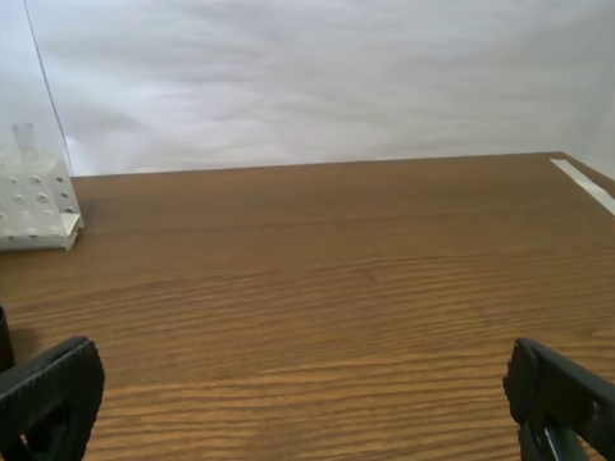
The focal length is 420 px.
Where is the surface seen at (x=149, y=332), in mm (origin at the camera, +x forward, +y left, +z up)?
(341, 130, -84)

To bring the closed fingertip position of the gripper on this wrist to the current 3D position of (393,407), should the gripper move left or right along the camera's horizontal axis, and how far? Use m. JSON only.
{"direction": "right", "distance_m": 0.060}

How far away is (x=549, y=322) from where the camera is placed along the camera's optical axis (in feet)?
1.190

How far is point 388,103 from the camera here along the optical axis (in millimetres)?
619

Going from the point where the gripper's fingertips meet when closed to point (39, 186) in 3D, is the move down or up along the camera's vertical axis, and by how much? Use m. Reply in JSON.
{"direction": "up", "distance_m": 0.072}

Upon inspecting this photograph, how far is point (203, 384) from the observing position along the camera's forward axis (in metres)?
0.299

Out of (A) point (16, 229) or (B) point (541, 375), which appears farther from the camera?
(A) point (16, 229)

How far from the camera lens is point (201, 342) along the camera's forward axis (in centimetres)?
33.3

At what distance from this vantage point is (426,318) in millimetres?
364

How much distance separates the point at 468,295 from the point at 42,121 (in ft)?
1.851

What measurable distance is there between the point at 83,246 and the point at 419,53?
19.59 inches

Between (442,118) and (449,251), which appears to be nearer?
(449,251)

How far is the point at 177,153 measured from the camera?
60.6cm

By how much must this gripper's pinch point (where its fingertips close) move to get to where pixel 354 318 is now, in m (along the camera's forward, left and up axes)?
(0.264, -0.041, -0.046)

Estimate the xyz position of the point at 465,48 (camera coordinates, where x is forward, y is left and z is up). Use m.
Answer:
(0.593, -0.224, 0.259)

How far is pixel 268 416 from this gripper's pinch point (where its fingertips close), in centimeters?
20.7

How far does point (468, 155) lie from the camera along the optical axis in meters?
0.692

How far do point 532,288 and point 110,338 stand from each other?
38.3 cm

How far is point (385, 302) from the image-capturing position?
0.379m

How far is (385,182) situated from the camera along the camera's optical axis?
0.600 meters

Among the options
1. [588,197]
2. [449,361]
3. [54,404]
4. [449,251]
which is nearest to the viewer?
[54,404]

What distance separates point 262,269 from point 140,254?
0.131m

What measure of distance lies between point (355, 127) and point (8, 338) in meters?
0.501

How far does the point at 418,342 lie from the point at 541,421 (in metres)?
0.267

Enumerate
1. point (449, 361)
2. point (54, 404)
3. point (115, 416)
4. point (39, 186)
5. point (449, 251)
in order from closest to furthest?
point (54, 404)
point (115, 416)
point (449, 361)
point (39, 186)
point (449, 251)

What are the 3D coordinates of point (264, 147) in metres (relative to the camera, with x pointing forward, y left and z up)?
(0.627, 0.064, 0.123)

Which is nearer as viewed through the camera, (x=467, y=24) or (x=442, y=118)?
(x=467, y=24)
